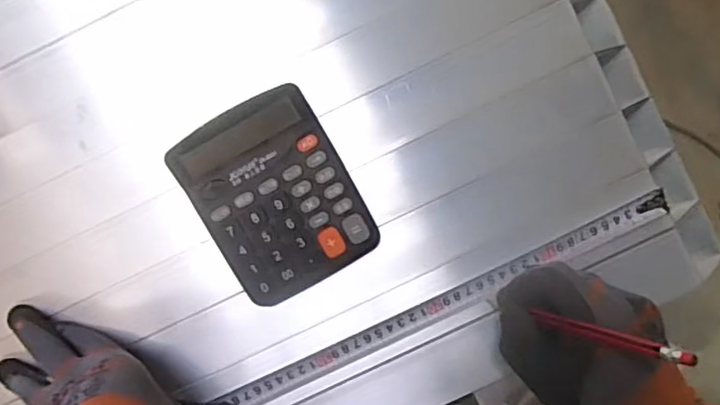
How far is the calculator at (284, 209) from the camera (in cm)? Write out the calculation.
Opposite edges: (226, 111), (325, 280)
True span ≈ 15.4 cm
Apparent span = √((325 − 226)² + (280 − 111)²) = 196 px
Focal length ≈ 600 px
Distance from the camera = focal length × true span ÷ apparent span = 600 × 15.4 ÷ 196 = 47.1 cm
